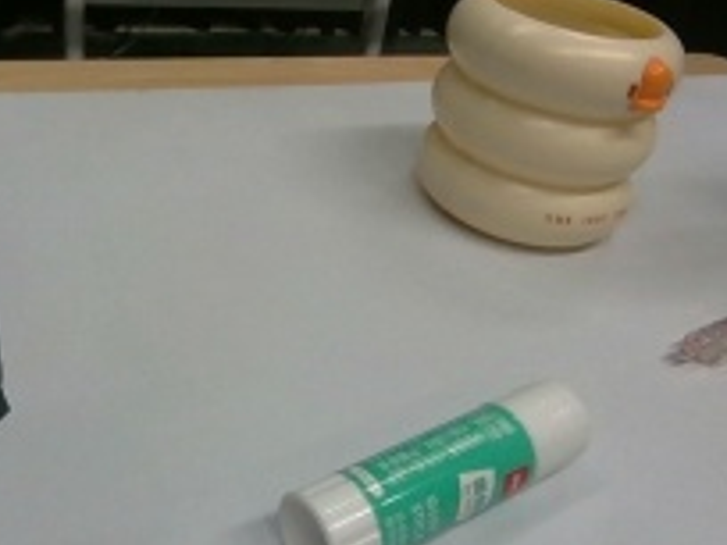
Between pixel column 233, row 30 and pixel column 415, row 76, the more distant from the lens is pixel column 233, row 30.
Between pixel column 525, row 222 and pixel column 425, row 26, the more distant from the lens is pixel column 425, row 26.
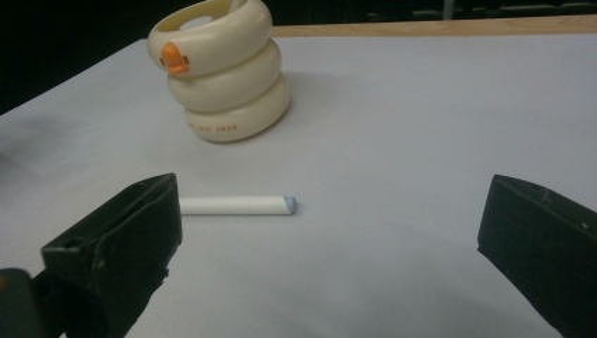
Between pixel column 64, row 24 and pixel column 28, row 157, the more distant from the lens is pixel column 64, row 24.
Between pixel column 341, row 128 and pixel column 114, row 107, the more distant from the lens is pixel column 114, row 107.
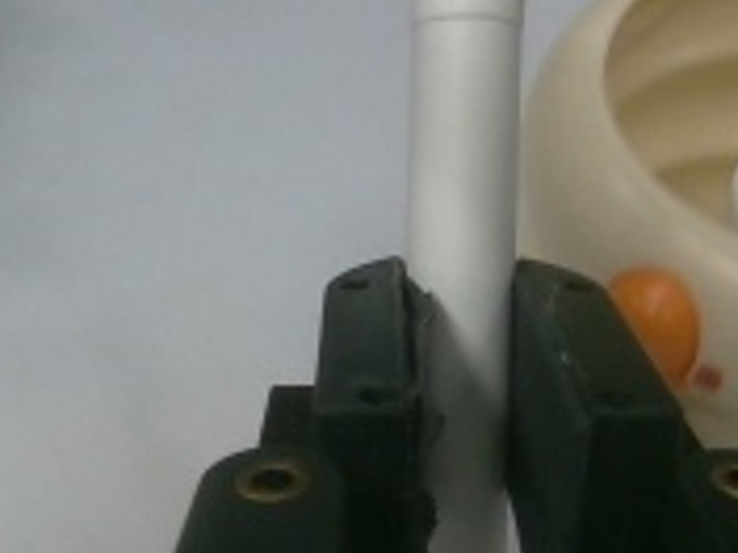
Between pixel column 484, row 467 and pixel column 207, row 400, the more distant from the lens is pixel column 207, row 400.
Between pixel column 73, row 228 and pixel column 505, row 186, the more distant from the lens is pixel column 73, row 228.
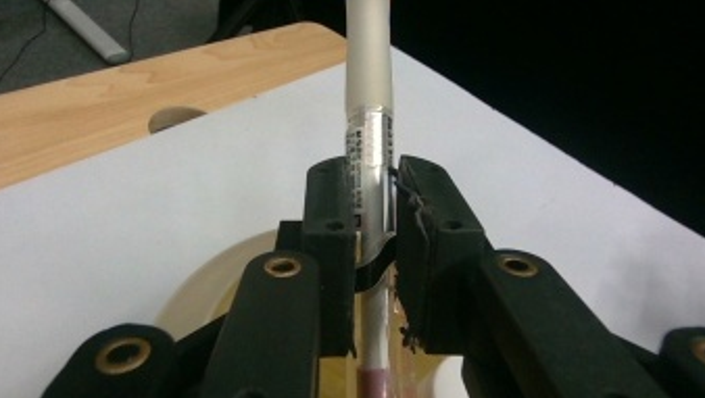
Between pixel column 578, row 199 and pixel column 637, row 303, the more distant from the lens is pixel column 578, row 199.
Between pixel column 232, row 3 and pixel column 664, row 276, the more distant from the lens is pixel column 232, row 3.
